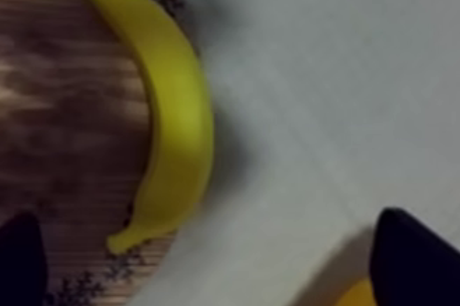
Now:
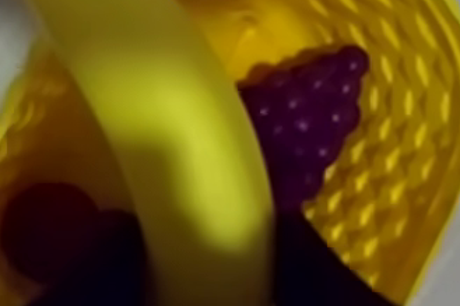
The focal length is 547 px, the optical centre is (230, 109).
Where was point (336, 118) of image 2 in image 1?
out of view
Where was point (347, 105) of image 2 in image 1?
out of view
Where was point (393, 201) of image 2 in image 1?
out of view
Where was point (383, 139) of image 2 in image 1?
out of view
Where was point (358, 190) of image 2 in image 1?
out of view
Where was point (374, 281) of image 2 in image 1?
out of view
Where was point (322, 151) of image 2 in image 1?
out of view
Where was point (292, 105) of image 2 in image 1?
out of view
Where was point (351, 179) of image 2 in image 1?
out of view
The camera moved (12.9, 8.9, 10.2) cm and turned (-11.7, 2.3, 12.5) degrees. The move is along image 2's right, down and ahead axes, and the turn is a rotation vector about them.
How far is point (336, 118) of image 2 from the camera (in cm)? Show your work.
Match in image 1: out of view, so can't triangulate
Depth by eye ~ 25.7 cm
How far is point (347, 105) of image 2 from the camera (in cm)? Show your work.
Match in image 1: out of view, so can't triangulate
Depth by eye ~ 26.1 cm
